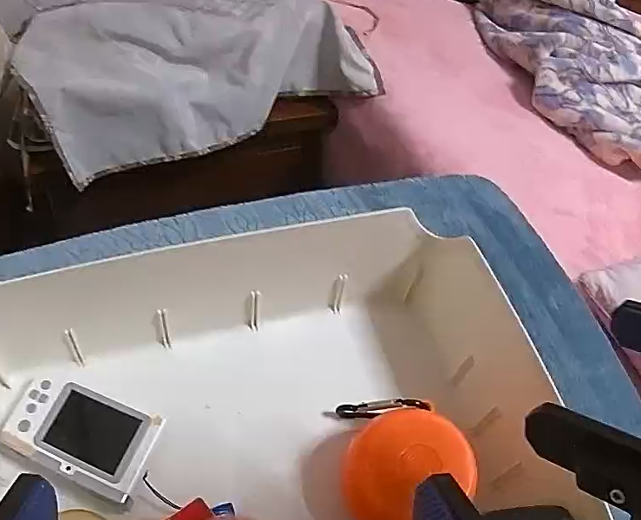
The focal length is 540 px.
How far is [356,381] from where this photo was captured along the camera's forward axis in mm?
336

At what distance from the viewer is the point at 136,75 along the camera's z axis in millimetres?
710

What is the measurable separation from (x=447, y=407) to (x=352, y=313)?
92 mm

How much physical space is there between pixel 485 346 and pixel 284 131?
0.62 meters

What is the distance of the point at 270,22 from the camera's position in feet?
2.50

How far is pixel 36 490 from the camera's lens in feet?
0.30

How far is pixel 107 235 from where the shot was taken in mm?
385

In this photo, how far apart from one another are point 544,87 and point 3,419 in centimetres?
90.1

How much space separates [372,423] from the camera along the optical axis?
27.3 cm

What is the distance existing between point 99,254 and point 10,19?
0.63 metres

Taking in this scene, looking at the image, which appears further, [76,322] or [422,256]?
[422,256]

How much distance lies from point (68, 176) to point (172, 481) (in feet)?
1.76

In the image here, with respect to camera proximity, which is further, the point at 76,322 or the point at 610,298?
the point at 610,298

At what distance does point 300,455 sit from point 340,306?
110 mm

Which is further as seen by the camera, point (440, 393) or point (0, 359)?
point (440, 393)

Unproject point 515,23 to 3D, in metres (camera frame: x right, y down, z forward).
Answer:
(0.424, -0.504, 0.996)

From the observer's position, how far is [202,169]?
0.83m

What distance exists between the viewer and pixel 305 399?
322 mm

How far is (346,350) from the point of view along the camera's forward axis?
350mm

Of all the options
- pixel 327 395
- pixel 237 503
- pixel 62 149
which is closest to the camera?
pixel 237 503

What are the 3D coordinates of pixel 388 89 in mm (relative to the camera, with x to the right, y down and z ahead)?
(112, -268, 806)

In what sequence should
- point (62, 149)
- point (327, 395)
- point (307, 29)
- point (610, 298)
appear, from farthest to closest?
point (307, 29) > point (62, 149) > point (610, 298) > point (327, 395)

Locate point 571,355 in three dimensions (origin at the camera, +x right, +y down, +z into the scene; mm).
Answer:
(197, 66, 376)
